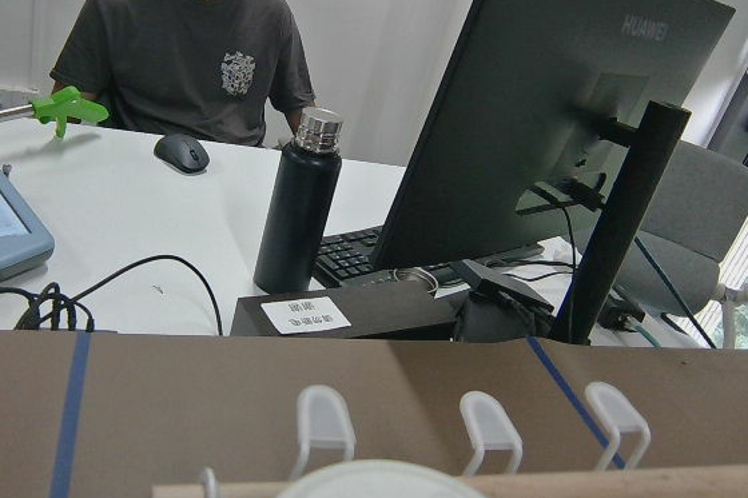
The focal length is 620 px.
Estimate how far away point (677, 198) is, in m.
1.577
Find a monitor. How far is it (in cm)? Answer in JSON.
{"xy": [575, 39], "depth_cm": 56.3}
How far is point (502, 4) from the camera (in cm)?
48.2
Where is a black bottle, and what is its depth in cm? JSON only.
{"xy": [310, 163], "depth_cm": 67.6}
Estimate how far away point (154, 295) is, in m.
0.690
